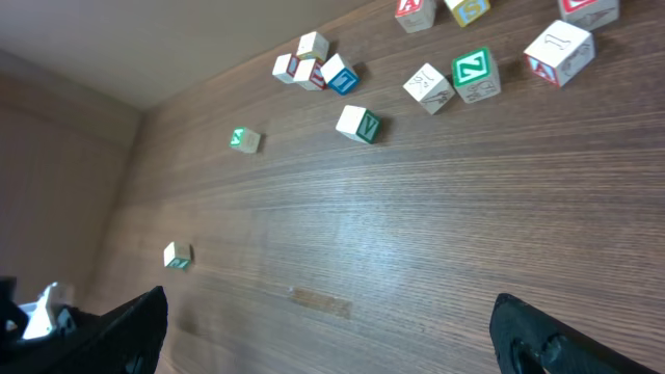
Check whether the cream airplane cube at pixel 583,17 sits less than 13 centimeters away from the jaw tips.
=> no
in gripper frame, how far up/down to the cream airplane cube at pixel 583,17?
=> 8.2 centimeters up
